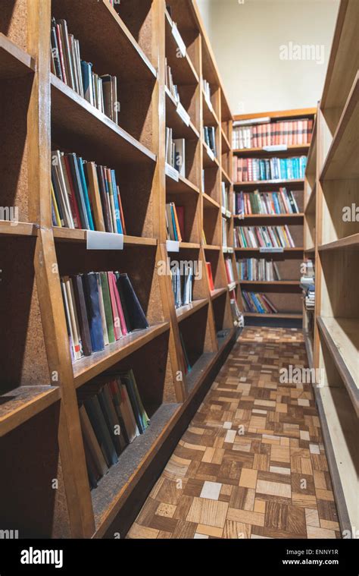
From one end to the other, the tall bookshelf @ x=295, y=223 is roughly 6.4 ft.
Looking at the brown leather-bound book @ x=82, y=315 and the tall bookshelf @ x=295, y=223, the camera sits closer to the brown leather-bound book.
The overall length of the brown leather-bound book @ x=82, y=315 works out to 0.8 ft.
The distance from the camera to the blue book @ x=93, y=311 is 4.3 ft.
